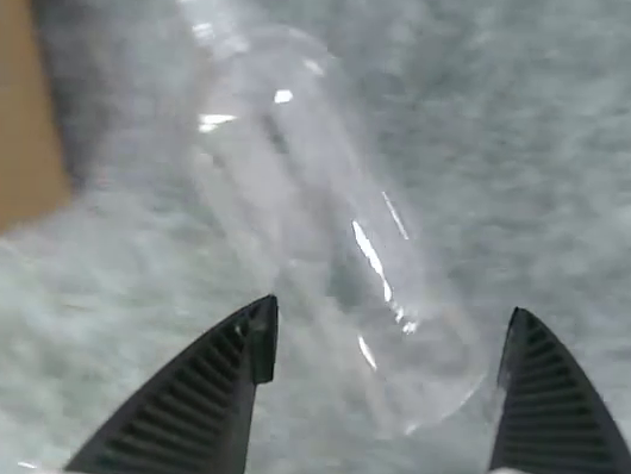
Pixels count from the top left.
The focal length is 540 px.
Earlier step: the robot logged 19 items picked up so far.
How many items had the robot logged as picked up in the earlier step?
The robot had logged 19 items as picked up.
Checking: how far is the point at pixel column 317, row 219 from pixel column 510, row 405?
7.2 centimeters
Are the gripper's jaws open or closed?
The gripper's jaws are open, with a wide gap between them.
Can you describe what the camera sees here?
A clear, bottle-shaped object lies on a mottled grey-green surface, with two dark ridged gripper fingers reaching in from the bottom. Part of a tan or orange-brown object shows at the left edge, and the picture is somewhat blurry.
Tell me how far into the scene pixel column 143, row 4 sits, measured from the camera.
13.6 centimeters
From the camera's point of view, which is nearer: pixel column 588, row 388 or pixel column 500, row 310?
pixel column 588, row 388
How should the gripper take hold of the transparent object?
Close the fingers gently around its sides, since it looks like thin plastic that could be crushed by a hard squeeze.
